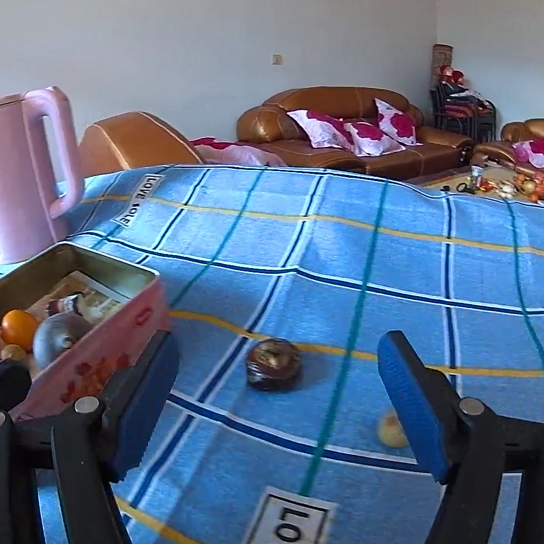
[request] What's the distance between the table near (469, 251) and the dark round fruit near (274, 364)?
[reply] Close to 23.4 cm.
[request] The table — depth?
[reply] The camera is 31.2 cm from the table.
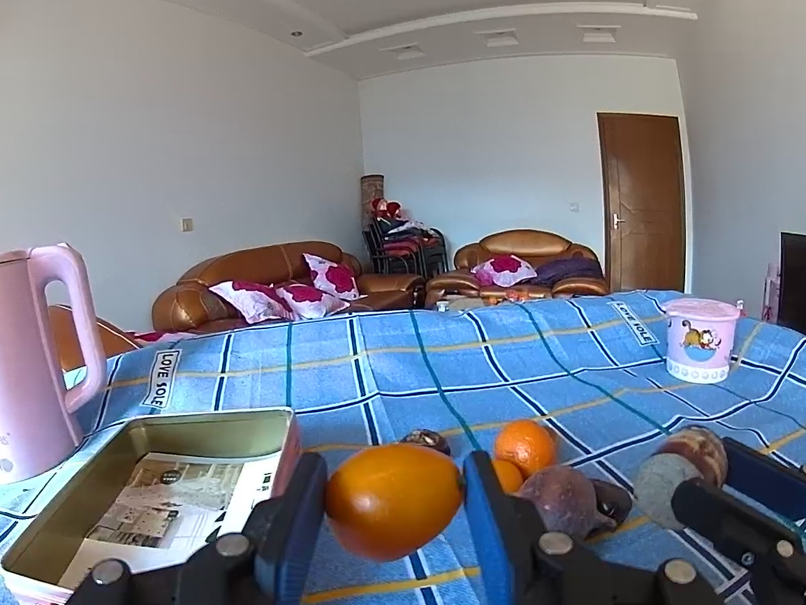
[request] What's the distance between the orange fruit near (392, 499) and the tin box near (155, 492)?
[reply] Close to 26.5 cm.
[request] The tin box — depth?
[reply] The camera is 28.3 cm from the tin box.
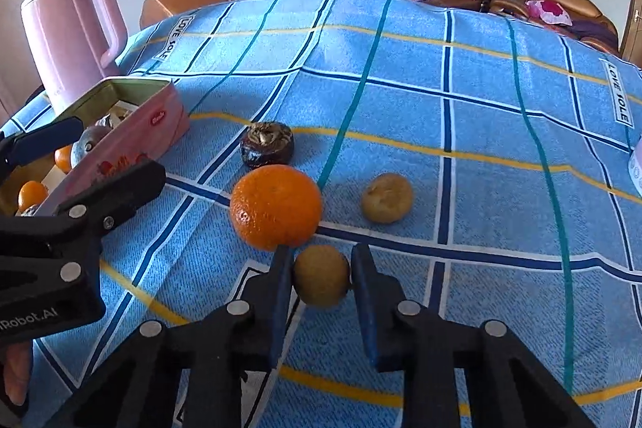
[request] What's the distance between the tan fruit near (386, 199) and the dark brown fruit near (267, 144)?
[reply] Close to 8.6 cm.
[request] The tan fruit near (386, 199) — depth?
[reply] The camera is 14.6 cm from the tan fruit near (386, 199).
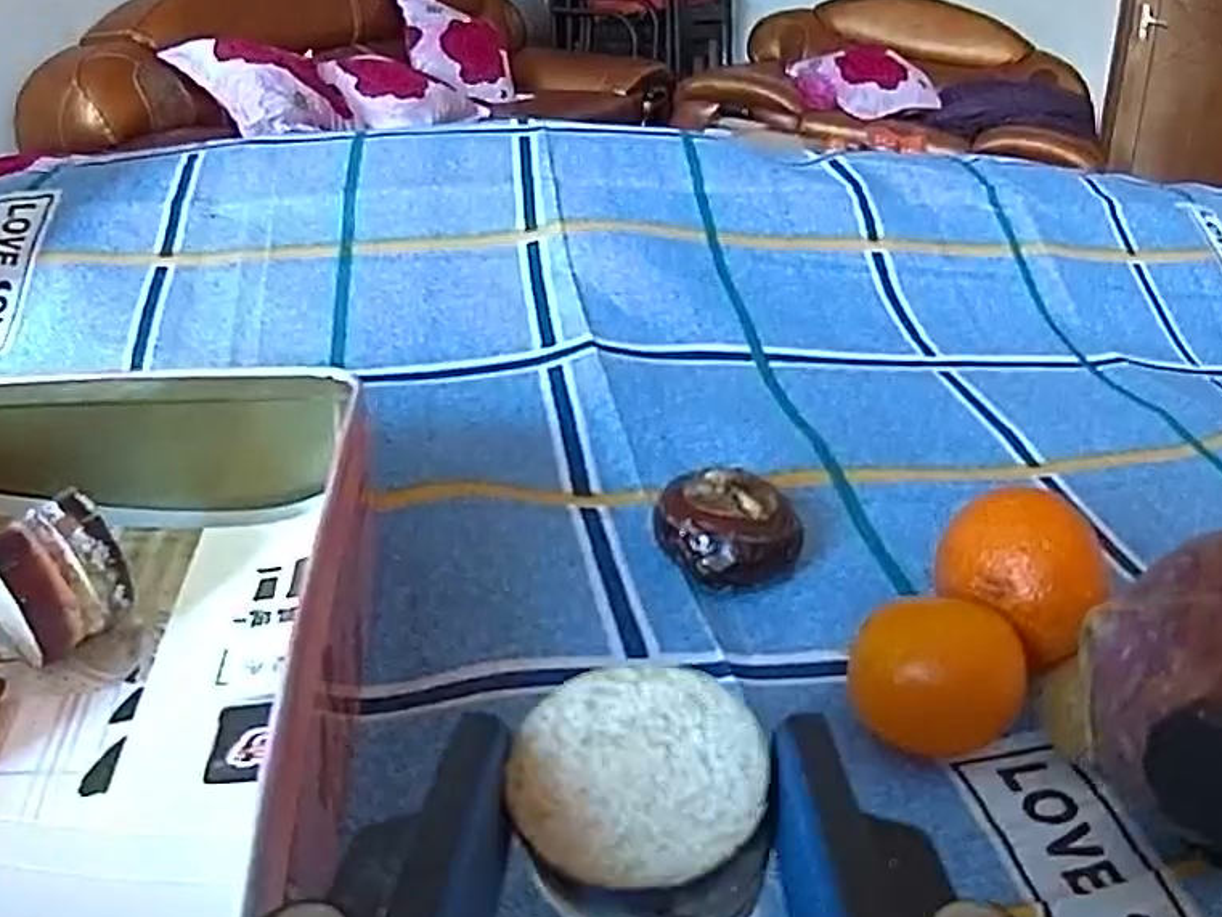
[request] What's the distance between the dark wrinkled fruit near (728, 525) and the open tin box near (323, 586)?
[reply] Close to 11.0 cm.
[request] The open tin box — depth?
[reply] The camera is 17.6 cm from the open tin box.
